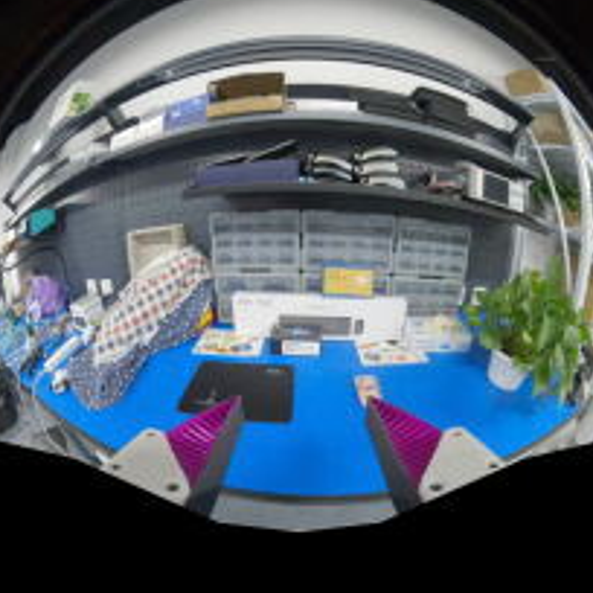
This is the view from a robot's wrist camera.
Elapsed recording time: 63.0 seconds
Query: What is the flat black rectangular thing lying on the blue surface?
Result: A mouse pad
Query: Distance from the blue table @ <309, 443> to pixel <260, 114>?
Result: 808 mm
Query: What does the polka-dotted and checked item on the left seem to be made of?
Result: Fabric
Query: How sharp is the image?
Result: It is rather soft and low in resolution, so fine details and small text are blurry.
Query: Figure out whether the long white box @ <318, 318> or the blue table @ <309, 443> is nearer the camera.
Result: the blue table
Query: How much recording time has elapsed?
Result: 63.0 seconds
